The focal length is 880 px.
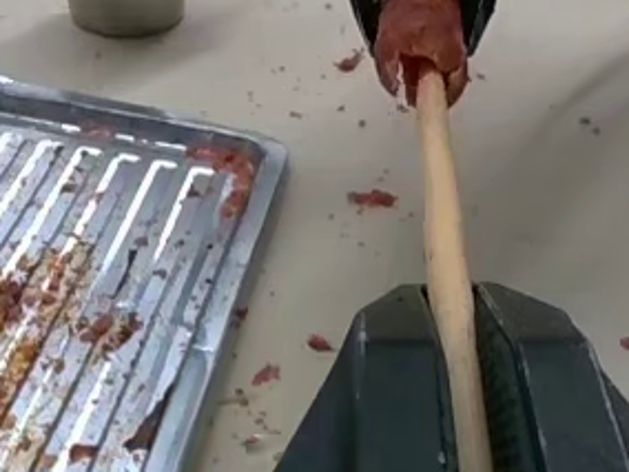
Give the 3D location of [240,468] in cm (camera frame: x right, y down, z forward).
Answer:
(-1.7, 5.5, 20.5)

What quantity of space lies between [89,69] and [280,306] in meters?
0.155

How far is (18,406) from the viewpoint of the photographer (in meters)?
0.219

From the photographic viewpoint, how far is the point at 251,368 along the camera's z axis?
23.0 centimetres

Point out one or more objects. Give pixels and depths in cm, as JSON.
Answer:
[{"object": "wooden skewer", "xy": [444, 200], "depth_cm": 12.0}]

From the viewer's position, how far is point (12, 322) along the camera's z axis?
24.0cm

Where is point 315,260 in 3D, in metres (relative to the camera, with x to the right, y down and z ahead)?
(0.000, 0.008, 0.264)

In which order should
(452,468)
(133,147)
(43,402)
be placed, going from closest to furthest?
(452,468) → (43,402) → (133,147)

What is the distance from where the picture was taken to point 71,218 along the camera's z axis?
0.898ft

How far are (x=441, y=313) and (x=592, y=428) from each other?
2.9cm

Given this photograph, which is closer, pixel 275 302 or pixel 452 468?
pixel 452 468

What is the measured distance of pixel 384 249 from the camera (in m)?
0.269

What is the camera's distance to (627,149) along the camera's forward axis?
1.063ft

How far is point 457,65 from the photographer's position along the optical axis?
15.5 cm

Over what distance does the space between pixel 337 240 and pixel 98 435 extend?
95 mm

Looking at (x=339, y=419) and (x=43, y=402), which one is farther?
(x=43, y=402)

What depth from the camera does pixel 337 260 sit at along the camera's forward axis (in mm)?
264

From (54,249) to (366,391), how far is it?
0.208 meters
